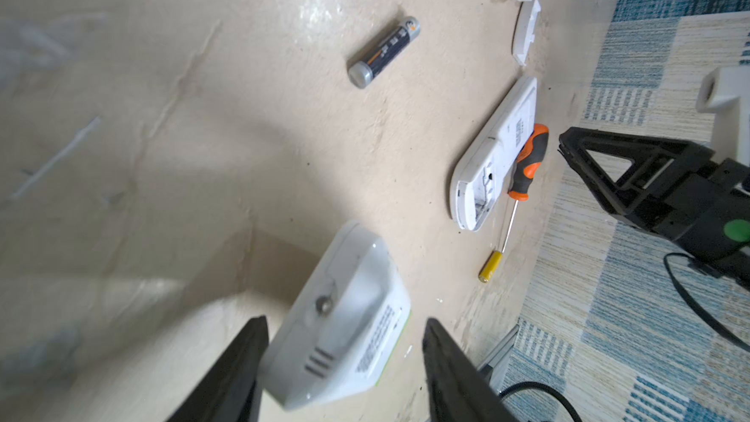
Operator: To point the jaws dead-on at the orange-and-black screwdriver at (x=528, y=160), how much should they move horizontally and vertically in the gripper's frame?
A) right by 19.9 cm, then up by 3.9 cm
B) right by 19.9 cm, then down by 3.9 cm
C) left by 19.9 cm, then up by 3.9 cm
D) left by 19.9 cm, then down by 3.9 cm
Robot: B
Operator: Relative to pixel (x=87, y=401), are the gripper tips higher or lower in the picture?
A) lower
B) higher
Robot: B
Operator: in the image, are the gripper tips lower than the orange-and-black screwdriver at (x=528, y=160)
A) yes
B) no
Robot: A
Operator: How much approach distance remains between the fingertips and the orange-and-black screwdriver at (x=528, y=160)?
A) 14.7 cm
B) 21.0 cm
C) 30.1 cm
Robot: B
